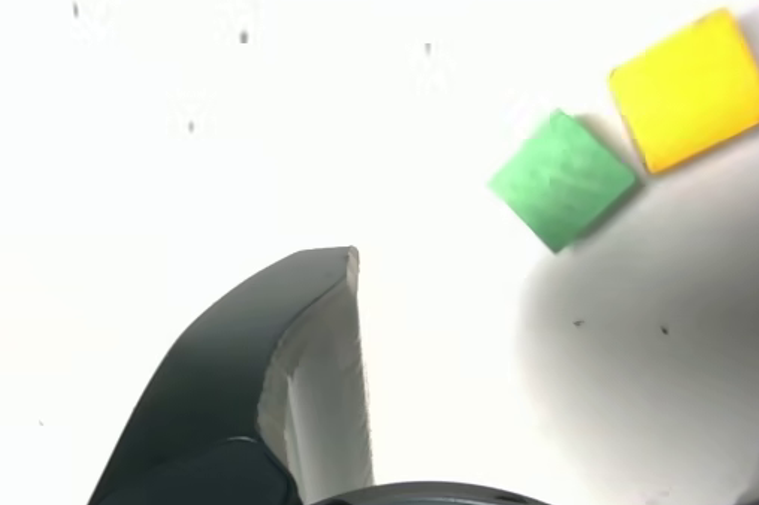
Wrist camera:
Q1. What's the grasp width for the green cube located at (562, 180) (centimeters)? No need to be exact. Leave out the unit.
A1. 4

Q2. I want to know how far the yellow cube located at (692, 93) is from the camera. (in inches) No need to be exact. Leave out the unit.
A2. 8

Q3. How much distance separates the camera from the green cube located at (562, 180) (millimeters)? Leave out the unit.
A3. 220

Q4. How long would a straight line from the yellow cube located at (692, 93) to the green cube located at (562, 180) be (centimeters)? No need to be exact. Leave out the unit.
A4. 5

